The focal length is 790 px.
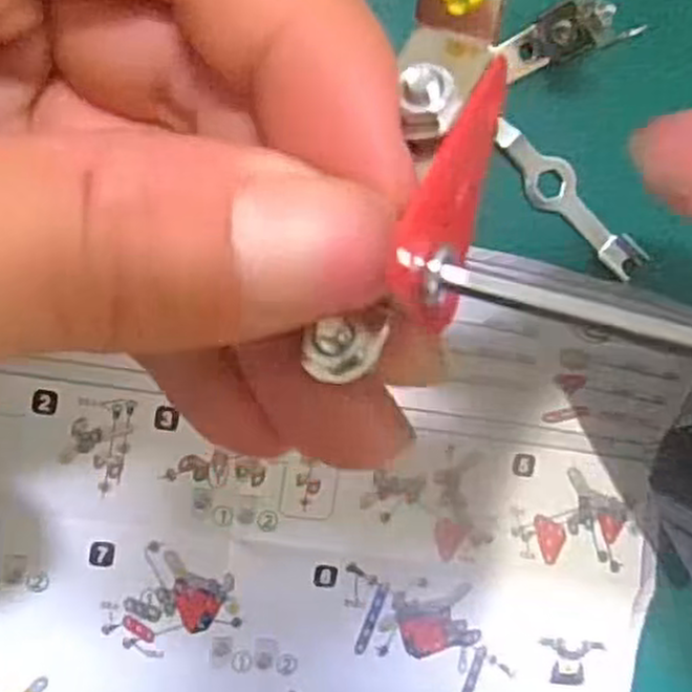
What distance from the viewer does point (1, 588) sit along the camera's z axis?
0.188 metres

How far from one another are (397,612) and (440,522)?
0.087 ft

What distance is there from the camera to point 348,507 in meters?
0.209

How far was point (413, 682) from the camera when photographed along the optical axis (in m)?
0.220

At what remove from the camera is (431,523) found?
214 millimetres

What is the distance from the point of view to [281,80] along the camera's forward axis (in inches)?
3.17

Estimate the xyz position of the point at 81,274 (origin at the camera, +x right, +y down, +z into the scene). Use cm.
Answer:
(-2.5, -0.7, 7.0)

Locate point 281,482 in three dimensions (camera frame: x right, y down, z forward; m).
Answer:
(-0.018, 0.034, 0.204)

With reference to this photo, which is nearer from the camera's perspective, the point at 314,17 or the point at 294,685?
the point at 314,17

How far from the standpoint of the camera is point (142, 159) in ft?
0.240

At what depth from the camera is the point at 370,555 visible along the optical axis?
0.212 metres

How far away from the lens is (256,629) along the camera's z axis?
207 millimetres

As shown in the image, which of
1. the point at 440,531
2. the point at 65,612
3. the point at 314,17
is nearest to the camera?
the point at 314,17

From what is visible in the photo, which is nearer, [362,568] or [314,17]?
[314,17]

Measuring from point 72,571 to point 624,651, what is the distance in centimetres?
15.0

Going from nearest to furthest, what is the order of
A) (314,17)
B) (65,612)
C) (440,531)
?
(314,17)
(65,612)
(440,531)

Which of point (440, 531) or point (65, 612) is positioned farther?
point (440, 531)

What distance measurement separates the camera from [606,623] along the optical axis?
23.2cm

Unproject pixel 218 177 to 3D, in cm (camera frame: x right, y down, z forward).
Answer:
(-1.3, -1.7, 7.7)

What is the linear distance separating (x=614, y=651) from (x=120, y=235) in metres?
0.207

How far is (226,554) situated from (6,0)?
0.496 feet

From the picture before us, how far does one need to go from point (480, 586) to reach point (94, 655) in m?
0.101
